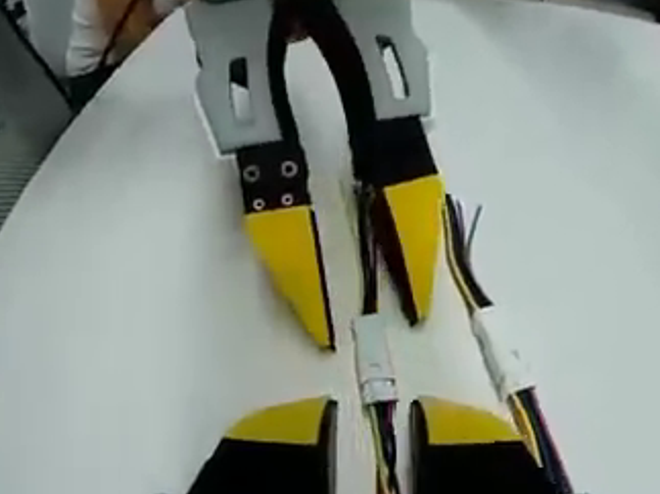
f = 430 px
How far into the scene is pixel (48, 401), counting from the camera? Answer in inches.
5.1 inches
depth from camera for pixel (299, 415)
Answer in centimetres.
10.3 centimetres
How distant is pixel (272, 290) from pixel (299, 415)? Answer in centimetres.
6.8 centimetres
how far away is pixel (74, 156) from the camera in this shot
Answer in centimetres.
24.0 centimetres
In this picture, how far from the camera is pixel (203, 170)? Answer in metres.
0.220 metres
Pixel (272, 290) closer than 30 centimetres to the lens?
yes
